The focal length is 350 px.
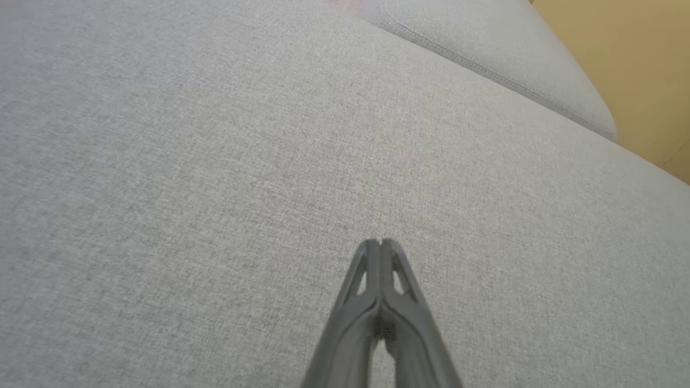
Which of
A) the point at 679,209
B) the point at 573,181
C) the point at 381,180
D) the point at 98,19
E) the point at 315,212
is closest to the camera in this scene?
the point at 315,212

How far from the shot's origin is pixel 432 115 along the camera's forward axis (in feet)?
0.933

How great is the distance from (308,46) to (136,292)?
0.770 feet

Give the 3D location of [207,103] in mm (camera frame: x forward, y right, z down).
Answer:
(214, -80, -53)

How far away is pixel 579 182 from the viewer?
0.291 meters

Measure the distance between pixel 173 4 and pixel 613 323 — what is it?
1.283 ft

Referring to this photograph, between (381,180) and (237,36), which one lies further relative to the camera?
(237,36)

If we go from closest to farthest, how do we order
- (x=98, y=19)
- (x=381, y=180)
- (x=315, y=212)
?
(x=315, y=212) < (x=381, y=180) < (x=98, y=19)

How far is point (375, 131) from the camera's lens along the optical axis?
24.5 cm

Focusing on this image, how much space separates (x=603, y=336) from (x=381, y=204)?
0.159 metres

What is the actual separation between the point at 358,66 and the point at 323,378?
281 mm

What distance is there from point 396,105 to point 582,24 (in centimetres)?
106.7

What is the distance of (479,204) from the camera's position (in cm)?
22.7

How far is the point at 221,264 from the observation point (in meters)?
0.155

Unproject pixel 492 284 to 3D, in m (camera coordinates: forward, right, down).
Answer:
(0.188, 0.084, 0.052)

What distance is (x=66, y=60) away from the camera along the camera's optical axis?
0.683 feet

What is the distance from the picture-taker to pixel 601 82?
2.656 ft

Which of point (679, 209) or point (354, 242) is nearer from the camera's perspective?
point (354, 242)

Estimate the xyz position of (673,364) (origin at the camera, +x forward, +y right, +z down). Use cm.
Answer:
(19.1, 21.3, 11.0)

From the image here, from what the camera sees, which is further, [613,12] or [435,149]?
[613,12]

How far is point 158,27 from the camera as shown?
0.257 m

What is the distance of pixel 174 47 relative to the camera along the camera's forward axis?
0.798 feet

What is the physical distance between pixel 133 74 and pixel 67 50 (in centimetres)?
4.1
